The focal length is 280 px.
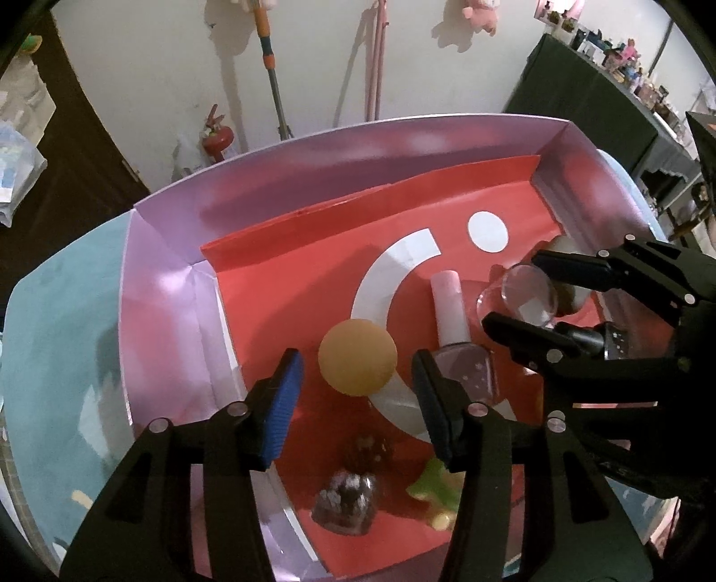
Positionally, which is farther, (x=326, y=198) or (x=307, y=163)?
(x=326, y=198)

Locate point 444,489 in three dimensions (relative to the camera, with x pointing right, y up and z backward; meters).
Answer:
(0.038, -0.088, -0.091)

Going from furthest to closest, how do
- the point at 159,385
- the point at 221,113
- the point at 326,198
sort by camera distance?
1. the point at 221,113
2. the point at 326,198
3. the point at 159,385

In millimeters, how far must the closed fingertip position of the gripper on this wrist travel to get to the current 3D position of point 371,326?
17

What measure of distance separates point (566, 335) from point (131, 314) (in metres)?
0.229

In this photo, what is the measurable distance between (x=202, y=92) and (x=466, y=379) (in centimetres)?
110.5

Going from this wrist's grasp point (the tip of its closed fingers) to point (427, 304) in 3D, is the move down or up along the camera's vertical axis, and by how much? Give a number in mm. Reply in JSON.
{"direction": "up", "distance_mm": 24}

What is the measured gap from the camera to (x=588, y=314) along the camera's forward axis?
15.6cm

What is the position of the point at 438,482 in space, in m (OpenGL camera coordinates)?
(0.036, -0.086, -0.094)

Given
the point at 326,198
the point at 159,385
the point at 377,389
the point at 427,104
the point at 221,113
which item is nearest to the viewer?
the point at 159,385

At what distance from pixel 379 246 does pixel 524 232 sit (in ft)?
0.371

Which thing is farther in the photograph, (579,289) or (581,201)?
(581,201)

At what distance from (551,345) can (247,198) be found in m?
0.162

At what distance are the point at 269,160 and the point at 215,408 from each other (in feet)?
0.427

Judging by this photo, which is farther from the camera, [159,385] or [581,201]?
[581,201]

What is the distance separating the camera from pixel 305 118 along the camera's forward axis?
37.82 inches

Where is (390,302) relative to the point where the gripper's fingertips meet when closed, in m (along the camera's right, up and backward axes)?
(0.020, 0.025, -0.026)

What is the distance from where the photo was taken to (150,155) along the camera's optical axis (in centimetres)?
82.4

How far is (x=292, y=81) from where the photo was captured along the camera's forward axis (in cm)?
78.2

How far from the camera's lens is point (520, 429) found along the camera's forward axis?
67 millimetres

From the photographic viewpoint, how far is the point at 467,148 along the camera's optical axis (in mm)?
154

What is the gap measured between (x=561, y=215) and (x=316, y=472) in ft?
0.885

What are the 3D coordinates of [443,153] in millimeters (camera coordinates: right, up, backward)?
(55, 82, -152)

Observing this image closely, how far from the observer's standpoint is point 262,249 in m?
0.153

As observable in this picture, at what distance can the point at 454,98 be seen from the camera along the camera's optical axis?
997 mm

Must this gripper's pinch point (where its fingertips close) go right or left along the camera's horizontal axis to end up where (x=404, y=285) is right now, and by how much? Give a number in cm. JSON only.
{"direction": "right", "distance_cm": 2.9}

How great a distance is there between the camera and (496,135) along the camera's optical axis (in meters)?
0.149
